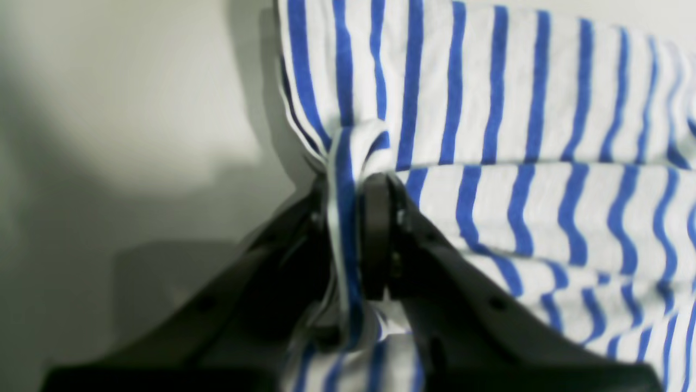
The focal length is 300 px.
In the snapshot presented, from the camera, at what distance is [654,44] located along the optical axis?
5.57 inches

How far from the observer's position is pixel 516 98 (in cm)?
13.9

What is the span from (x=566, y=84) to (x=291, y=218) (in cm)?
14.5

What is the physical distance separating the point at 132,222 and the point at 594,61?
22.2 centimetres

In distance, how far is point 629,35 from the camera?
140 mm

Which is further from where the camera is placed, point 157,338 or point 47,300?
point 47,300

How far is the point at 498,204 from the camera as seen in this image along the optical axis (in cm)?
12.8

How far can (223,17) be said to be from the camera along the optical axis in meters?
0.12

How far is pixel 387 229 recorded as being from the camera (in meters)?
0.09

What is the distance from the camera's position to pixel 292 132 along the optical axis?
0.410ft

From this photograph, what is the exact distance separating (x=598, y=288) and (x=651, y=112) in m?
0.09

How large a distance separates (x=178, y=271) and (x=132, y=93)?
75mm

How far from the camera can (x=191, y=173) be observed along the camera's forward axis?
12.1cm

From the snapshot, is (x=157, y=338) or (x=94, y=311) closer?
(x=157, y=338)

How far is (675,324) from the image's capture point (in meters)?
0.15

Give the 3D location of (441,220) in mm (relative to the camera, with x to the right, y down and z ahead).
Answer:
(37, 9, 125)

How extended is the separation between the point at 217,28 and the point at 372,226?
0.10 m

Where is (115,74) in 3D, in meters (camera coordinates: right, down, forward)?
(-0.097, -0.050, 0.118)

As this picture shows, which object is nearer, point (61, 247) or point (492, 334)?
point (492, 334)

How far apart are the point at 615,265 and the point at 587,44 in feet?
0.36

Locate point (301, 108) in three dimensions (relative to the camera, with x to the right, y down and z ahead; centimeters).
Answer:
(-2.2, -3.8, 12.3)
